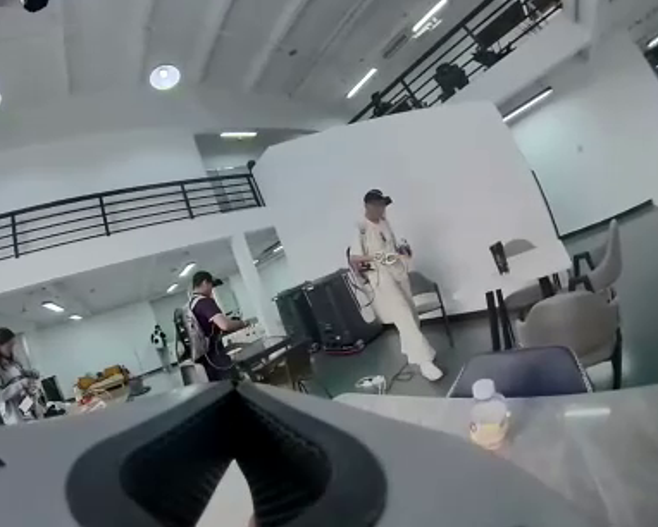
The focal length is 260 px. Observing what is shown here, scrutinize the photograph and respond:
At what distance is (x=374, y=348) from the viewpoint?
10.974 ft

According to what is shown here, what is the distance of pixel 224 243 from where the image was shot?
15.237 feet

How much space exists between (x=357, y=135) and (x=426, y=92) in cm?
281.4

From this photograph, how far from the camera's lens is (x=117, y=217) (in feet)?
10.550

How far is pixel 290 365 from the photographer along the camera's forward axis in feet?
6.776

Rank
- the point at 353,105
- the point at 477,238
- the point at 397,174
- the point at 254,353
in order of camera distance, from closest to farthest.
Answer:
1. the point at 254,353
2. the point at 477,238
3. the point at 397,174
4. the point at 353,105

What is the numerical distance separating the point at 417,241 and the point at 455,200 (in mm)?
651

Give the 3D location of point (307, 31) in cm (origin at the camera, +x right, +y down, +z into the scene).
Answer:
(-10.2, -518.2, 478.8)

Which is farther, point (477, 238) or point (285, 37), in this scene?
point (285, 37)

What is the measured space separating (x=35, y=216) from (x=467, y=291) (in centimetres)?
604.5

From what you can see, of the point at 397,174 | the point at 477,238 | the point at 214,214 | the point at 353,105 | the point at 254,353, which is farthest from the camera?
the point at 353,105

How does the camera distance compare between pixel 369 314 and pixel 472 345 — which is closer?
pixel 472 345

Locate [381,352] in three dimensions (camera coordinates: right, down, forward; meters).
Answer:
(0.653, 1.041, 3.139)

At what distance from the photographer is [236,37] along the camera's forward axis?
13.613 feet

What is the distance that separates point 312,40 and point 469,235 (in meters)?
5.608

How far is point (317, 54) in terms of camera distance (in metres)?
5.565

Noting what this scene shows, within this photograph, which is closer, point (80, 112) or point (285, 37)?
point (80, 112)

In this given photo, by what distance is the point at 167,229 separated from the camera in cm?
363.2

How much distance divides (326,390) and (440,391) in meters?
1.085

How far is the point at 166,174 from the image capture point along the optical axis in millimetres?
3970

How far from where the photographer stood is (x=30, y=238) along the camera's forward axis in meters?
2.173

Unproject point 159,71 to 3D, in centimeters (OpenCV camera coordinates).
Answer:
(-243.0, -312.0, 291.6)

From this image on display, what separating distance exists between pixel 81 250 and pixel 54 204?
1004 mm
